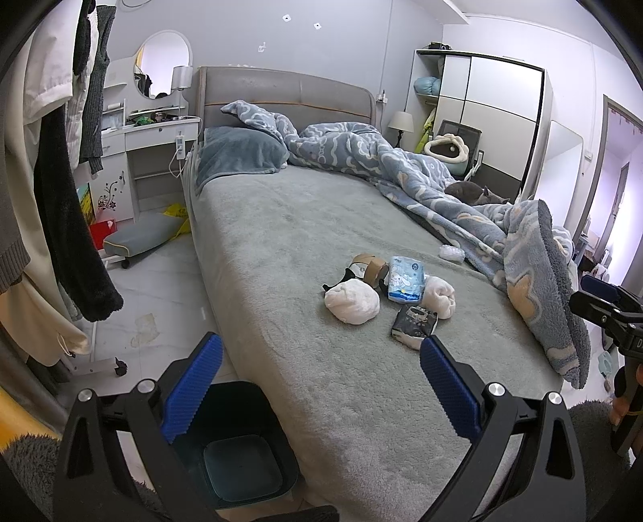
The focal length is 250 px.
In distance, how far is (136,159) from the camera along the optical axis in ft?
4.11

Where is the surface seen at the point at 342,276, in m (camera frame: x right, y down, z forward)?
(0.038, 0.018, 0.418)

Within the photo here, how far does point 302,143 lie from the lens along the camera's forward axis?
3.532 ft

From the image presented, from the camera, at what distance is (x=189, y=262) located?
109.7 centimetres

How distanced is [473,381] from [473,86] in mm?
2695

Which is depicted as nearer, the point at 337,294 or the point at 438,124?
the point at 337,294

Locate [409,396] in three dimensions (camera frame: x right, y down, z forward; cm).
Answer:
(10.1, 14.7, 23.7)

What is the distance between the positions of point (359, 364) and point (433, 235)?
0.49m

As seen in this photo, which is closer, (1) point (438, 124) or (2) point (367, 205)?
(2) point (367, 205)

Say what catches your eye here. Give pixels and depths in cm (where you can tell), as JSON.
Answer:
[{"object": "rumpled blue blanket", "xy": [435, 188]}, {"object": "clear wrapper", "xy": [451, 252]}, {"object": "clothes rack", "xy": [102, 367]}, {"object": "low stool", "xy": [141, 237], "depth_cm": 103.5}, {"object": "dark bin", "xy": [241, 454]}, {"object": "blue-and-white tissue pack", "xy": [405, 279], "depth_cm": 37.8}]

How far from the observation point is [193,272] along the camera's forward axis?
1.04 meters

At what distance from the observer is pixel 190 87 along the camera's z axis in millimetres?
1179

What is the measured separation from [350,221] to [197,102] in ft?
4.71

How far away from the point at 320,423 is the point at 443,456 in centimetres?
13.9

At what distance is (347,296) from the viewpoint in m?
0.32

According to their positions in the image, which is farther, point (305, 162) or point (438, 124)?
point (438, 124)

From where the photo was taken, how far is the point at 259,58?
1346 mm

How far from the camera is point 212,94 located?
1235 mm
